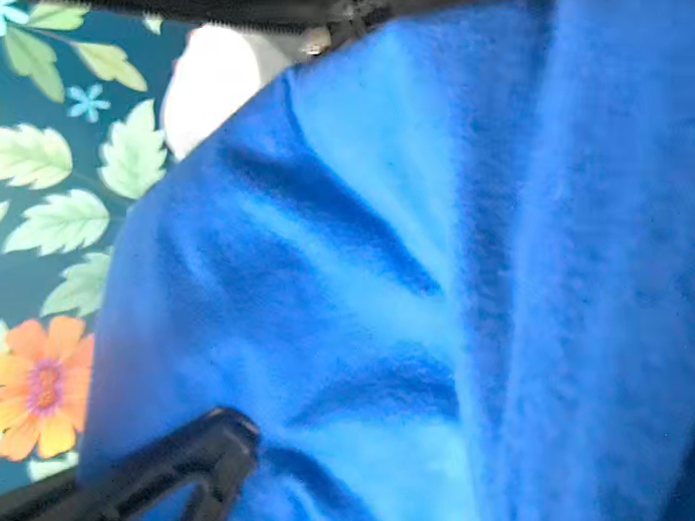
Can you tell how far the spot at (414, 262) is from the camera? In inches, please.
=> Approximately 6.3 inches.
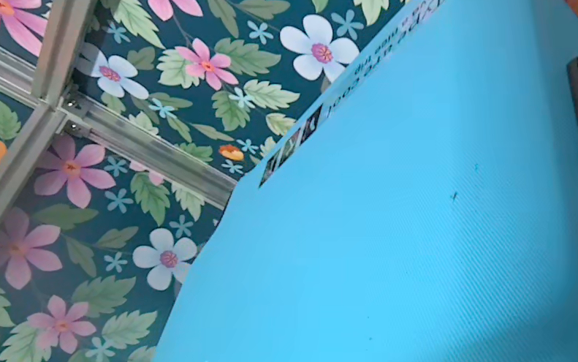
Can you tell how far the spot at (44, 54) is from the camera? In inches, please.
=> Approximately 27.5 inches.
